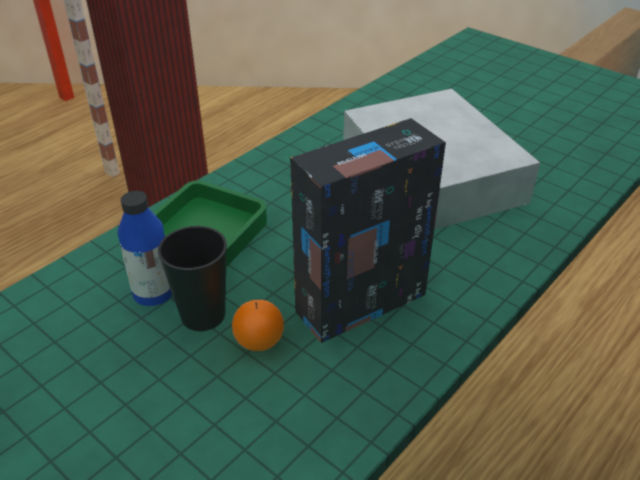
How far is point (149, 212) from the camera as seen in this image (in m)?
0.812

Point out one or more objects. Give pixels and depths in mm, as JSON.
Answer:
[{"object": "bottle", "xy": [142, 250], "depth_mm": 815}, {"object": "cup", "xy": [197, 283], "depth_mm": 777}]

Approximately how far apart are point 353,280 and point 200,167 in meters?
1.641

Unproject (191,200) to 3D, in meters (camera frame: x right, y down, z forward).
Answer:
(-0.195, -0.060, 1.043)

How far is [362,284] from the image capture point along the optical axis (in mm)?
803

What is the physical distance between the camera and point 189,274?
0.765m

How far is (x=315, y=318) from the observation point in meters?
0.812

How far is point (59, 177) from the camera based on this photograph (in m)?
2.643

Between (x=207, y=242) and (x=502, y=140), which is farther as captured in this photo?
(x=502, y=140)

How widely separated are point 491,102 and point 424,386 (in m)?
0.693

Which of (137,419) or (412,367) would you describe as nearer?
(137,419)

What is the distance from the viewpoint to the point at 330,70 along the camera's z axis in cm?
315.6

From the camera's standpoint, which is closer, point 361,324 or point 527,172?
point 361,324

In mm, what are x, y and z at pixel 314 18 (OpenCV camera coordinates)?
(-24, -969, 3002)

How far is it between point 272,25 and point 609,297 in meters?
1.817

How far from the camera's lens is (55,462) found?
0.701 metres

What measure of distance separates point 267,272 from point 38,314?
0.294 meters

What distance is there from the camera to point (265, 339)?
0.785 m
